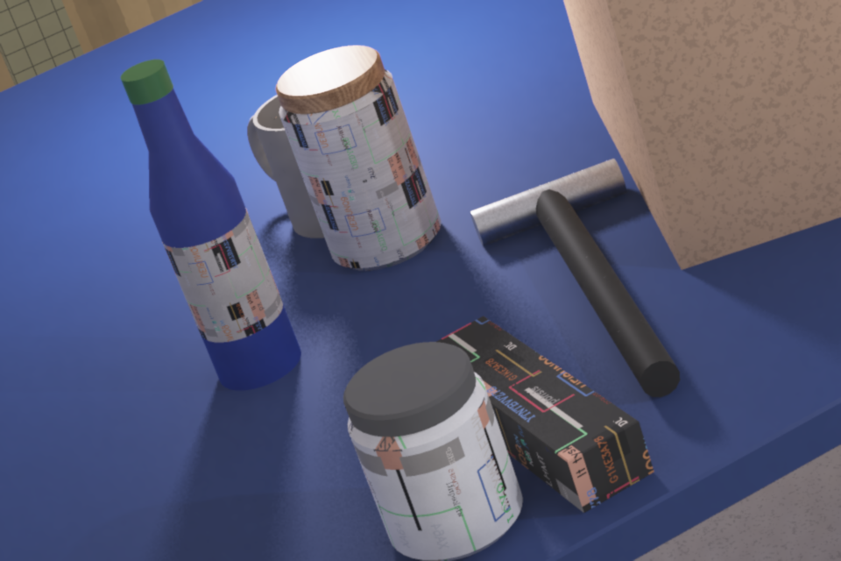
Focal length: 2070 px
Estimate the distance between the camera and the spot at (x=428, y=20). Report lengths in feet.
6.2
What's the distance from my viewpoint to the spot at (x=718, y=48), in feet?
4.3
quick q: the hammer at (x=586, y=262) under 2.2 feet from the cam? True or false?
False.
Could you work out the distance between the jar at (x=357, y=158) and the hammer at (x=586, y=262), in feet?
0.6
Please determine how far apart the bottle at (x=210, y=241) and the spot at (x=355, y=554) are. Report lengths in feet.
0.8
